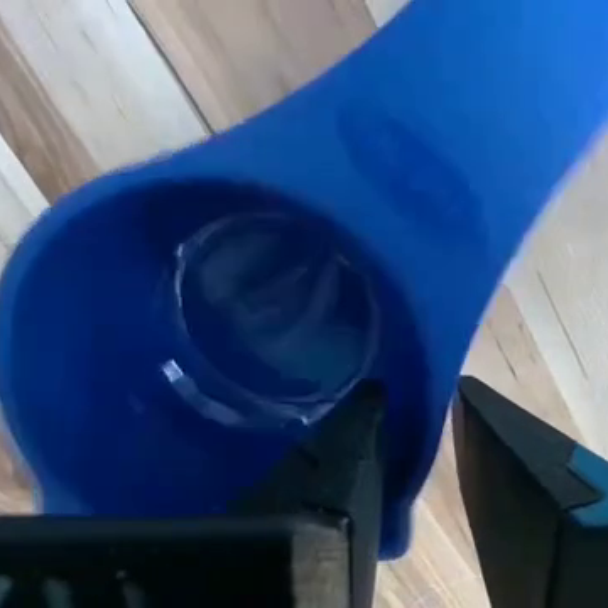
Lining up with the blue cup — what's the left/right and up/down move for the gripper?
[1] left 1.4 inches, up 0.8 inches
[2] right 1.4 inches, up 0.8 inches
1
